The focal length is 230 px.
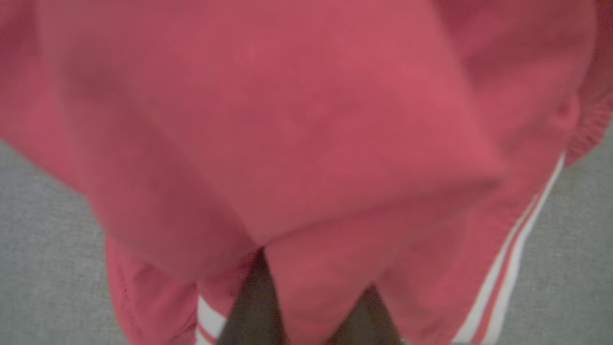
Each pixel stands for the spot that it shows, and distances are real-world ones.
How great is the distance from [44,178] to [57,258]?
37mm

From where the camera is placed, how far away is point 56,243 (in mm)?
101

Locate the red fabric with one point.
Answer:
(287, 119)

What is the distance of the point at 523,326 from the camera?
0.115 metres

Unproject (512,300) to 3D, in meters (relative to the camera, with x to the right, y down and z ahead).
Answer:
(0.105, 0.060, 0.113)

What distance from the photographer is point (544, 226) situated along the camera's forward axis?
119mm

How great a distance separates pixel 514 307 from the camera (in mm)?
115

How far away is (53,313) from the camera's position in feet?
0.322

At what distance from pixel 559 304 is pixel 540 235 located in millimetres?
41

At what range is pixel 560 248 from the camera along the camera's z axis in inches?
4.69

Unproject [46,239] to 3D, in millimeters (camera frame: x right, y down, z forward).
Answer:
(-119, 26, 101)

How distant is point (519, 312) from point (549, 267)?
3.0 centimetres

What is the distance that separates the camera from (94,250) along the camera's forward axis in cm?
10.1

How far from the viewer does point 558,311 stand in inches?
4.63
